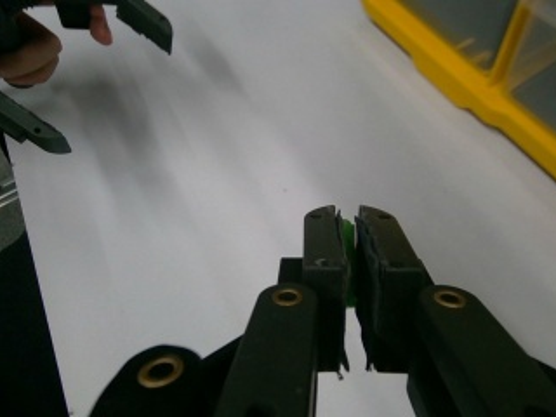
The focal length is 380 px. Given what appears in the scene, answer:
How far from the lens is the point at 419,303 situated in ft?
0.217

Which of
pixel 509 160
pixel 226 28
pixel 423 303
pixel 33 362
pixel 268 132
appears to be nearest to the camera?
pixel 423 303

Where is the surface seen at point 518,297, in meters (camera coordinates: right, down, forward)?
(0.132, 0.049, 0.196)

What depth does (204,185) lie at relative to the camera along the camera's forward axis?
10.81 inches

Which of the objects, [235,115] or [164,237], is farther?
[235,115]

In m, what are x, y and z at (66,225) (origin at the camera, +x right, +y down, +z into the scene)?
(-0.152, 0.012, 0.285)

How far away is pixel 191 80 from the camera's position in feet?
1.065

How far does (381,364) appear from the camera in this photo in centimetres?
7.7

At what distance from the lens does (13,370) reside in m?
0.309

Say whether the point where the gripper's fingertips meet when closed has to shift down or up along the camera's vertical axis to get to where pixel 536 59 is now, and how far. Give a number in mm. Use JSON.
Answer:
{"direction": "up", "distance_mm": 88}

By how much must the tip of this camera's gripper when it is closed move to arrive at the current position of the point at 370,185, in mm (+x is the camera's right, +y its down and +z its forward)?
(44, -22, 135)

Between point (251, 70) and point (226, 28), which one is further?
point (226, 28)

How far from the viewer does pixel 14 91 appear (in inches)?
14.45

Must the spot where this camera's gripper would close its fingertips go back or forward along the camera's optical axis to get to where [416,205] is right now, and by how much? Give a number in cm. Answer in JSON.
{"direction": "forward", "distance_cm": 12.1}

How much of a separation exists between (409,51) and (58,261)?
0.965 feet

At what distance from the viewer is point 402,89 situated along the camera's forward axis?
27.5 centimetres

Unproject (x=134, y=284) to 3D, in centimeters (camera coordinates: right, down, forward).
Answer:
(-9.2, 4.9, 25.2)

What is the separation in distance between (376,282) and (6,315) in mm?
362

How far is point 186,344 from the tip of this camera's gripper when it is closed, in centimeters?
15.4

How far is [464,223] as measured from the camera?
0.221 metres

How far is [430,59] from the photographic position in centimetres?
25.7

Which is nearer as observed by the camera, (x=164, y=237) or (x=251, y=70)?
(x=164, y=237)

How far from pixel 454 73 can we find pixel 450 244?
0.116m

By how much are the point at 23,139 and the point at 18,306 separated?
0.190 m

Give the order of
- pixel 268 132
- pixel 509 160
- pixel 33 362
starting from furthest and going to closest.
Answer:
pixel 33 362, pixel 268 132, pixel 509 160

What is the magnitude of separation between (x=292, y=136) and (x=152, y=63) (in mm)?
160

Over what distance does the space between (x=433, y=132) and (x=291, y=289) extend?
0.727 feet
